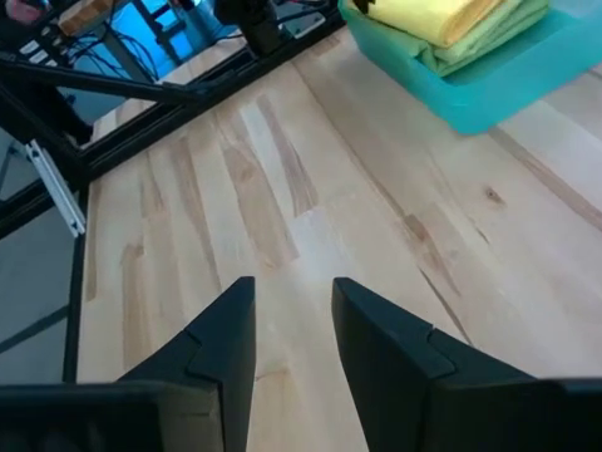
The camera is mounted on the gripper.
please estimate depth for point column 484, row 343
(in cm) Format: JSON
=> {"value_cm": 29.5}
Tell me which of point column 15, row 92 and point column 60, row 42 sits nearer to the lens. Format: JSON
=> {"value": "point column 15, row 92"}
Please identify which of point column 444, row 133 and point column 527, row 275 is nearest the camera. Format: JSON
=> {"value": "point column 527, row 275"}
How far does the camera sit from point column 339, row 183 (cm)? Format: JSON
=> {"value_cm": 42.9}
